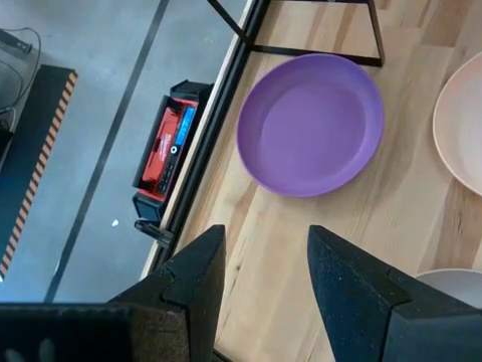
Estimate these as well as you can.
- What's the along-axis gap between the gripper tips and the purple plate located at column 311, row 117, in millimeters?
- 356 millimeters ahead.
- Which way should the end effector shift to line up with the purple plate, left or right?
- Right, as far as I can tell.
